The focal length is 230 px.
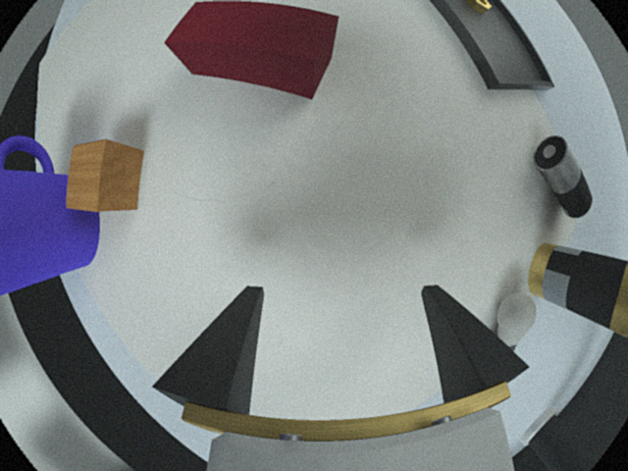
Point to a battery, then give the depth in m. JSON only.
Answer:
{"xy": [555, 176], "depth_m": 0.083}

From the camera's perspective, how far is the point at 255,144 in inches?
3.85

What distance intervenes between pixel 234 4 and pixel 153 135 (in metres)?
0.080

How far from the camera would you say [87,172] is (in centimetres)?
6.4

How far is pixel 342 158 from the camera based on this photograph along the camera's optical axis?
3.93 inches

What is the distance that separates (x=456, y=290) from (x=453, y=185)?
5.9cm

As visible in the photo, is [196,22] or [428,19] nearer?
[196,22]

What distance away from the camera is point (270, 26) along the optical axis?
0.197 ft

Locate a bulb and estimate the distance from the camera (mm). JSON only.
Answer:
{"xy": [515, 318], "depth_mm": 90}

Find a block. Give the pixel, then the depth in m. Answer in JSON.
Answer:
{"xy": [256, 43], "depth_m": 0.061}

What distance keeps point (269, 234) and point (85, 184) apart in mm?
96

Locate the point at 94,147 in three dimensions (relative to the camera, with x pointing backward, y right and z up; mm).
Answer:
(-62, -100, 40)

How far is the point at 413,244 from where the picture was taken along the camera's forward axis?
0.106 metres

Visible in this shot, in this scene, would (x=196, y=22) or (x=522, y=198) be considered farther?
(x=522, y=198)

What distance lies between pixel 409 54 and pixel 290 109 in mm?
80

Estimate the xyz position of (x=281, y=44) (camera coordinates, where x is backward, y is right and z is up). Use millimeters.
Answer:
(-62, -12, 70)

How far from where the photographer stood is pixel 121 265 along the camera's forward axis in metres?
0.102

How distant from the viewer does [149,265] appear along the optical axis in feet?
0.337

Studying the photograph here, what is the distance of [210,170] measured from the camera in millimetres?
98
